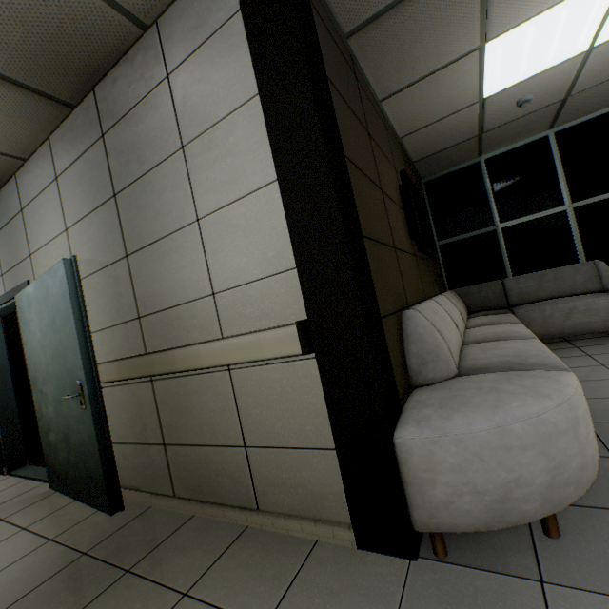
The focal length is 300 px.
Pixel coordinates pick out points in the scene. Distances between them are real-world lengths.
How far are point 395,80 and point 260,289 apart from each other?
8.94ft

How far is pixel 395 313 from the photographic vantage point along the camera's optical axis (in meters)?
2.11

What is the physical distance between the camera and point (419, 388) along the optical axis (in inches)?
74.7

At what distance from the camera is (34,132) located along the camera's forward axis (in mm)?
2686

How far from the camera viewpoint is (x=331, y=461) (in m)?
1.61

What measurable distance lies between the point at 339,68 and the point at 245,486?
289 cm

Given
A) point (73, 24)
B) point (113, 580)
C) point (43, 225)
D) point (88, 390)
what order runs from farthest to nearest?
point (43, 225)
point (88, 390)
point (73, 24)
point (113, 580)

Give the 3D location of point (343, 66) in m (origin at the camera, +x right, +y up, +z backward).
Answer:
(0.30, 1.80, -2.30)

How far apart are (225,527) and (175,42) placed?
10.2 ft

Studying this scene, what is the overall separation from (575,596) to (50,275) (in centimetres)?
370

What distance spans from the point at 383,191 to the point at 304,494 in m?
2.31

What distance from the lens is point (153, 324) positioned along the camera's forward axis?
2.26 meters

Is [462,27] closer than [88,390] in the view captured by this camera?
No

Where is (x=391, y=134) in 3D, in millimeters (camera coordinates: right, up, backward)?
(1067, 2082, -3732)

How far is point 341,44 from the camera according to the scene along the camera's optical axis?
2363 millimetres

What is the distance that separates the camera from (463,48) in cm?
278

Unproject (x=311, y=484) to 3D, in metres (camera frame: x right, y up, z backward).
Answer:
(0.04, -0.99, -1.68)

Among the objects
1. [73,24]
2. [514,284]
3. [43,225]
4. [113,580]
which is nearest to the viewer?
[113,580]

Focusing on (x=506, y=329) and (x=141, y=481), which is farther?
(x=506, y=329)

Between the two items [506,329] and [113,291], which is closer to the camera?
[113,291]

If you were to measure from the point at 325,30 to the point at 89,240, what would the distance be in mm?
2422

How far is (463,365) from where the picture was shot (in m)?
2.17

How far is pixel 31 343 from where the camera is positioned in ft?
9.95
